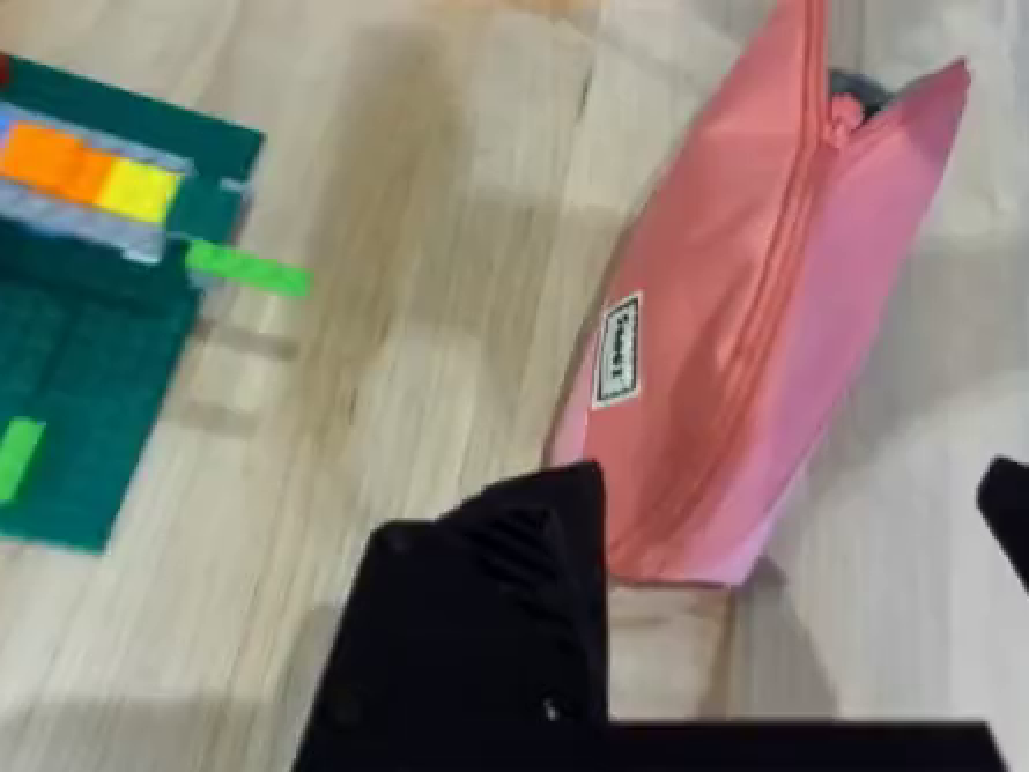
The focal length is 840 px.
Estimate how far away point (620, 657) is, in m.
0.281
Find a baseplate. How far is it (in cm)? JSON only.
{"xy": [10, 347], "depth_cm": 25.1}
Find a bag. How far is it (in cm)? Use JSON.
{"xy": [761, 303], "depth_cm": 23.6}
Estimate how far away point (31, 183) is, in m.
0.216
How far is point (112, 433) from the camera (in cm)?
25.3
